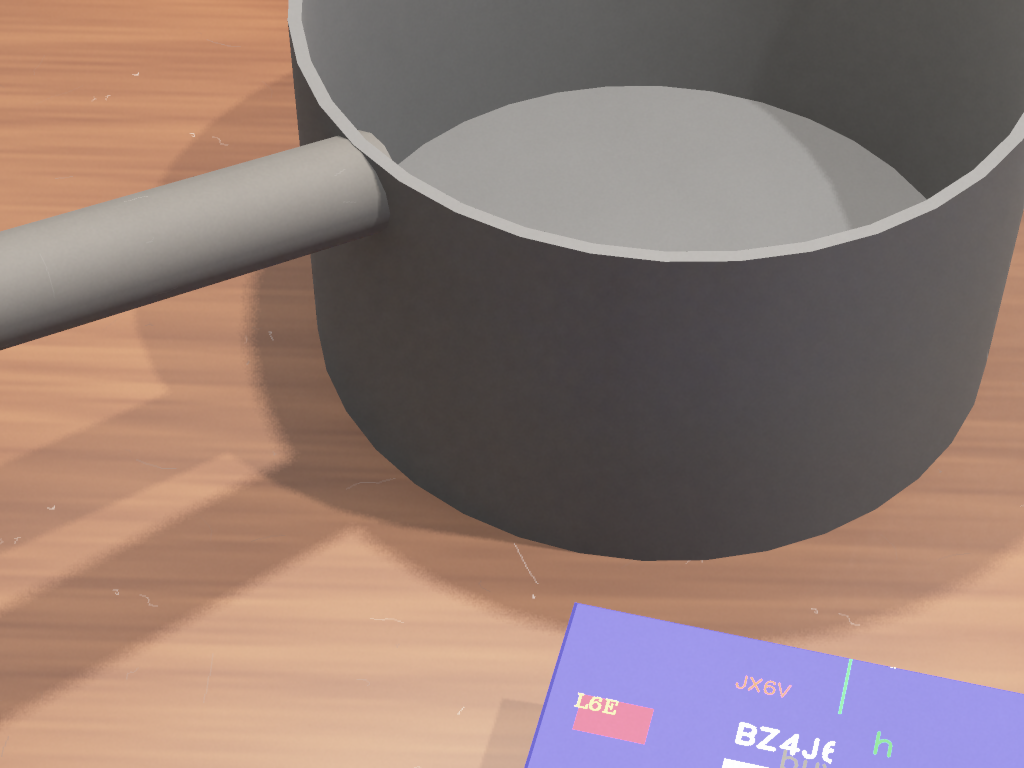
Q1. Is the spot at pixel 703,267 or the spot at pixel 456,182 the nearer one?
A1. spot at pixel 703,267

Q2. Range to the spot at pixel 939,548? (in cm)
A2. 59.4

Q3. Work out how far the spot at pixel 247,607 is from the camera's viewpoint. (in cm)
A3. 58.0

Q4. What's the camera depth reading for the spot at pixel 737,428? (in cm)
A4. 55.9

